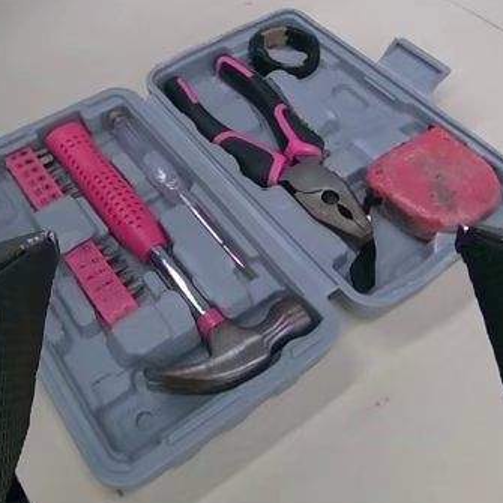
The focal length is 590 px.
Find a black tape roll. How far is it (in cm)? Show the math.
Pixel: (274, 38)
Opposite edges: (249, 51), (319, 51)
Size in the image = 319 - 249 = 70 px
Actual size ≈ 4.5 cm
Distance from the camera = focal length * actual size / size in the image = 590 * 4.5 / 70 = 37.9 cm
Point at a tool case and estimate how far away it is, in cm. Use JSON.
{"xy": [132, 430], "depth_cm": 24.6}
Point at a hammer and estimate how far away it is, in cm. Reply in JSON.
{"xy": [243, 353], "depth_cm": 25.3}
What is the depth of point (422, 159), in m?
0.314
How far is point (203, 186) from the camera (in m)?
0.314
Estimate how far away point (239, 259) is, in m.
0.289
